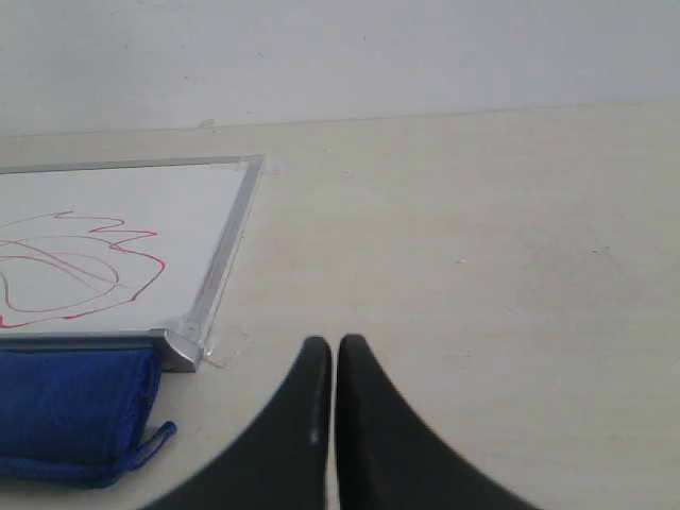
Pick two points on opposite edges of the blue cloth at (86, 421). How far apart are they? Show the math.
True size: about 8.1 cm
Edge pixels: (85, 352), (88, 486)
Size in the image = sqrt((88 - 85)^2 + (486 - 352)^2) = 134 px
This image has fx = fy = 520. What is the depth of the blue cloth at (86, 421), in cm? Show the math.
Distance from the camera = focal length * true size / size in the image = 520 * 8.1 / 134 = 31.4 cm
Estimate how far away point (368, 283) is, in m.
0.412
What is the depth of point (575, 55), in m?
0.608
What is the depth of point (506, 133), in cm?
60.6
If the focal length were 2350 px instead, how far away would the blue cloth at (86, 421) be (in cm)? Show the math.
Distance from the camera = focal length * true size / size in the image = 2350 * 8.1 / 134 = 142.1 cm
